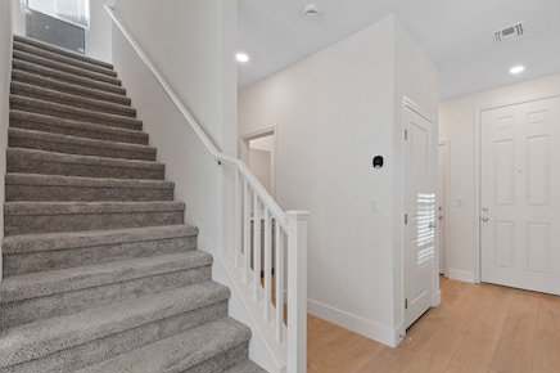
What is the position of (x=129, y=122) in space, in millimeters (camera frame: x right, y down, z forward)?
(-1498, -636, 3384)

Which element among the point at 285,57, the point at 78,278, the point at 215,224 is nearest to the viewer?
the point at 78,278

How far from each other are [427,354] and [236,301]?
146 cm

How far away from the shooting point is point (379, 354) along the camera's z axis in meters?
2.04

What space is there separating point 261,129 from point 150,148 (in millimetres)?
1252

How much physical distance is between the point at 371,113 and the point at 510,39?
4.79ft

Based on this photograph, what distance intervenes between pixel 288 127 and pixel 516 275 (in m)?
3.28

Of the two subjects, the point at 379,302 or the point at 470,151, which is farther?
the point at 470,151

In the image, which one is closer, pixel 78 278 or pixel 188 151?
pixel 78 278

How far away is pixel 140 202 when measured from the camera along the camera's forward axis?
243cm

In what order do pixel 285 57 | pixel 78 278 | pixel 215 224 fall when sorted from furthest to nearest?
pixel 285 57 > pixel 215 224 > pixel 78 278

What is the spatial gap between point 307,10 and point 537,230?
342cm

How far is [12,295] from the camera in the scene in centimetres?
150

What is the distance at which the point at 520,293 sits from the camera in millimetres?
2941

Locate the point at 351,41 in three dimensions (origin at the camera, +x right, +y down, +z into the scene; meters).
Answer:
(0.67, -1.29, 2.64)

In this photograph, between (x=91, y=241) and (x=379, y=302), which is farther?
(x=379, y=302)

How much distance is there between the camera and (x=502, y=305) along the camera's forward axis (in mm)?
2679

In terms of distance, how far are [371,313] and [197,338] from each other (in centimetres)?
143

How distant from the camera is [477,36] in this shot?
7.96 ft

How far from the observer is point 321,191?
2.90 metres

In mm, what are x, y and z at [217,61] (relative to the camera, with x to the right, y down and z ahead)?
(-392, -850, 2167)

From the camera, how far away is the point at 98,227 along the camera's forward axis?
218 centimetres

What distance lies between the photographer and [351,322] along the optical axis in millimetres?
2491
